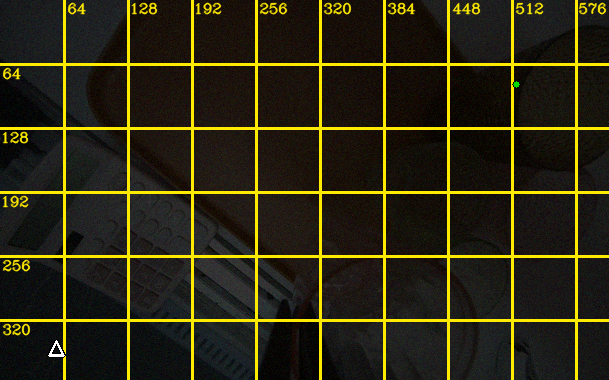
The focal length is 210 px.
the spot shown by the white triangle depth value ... 9.7 inches
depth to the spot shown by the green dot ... 5.0 inches
